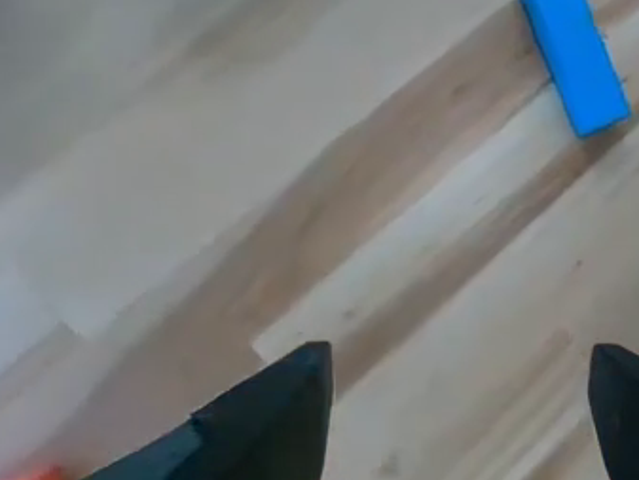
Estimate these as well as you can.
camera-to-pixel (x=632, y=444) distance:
82 millimeters
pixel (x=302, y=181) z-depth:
275 millimeters
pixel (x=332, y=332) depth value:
271 millimeters
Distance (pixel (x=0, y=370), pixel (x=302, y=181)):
141 millimeters
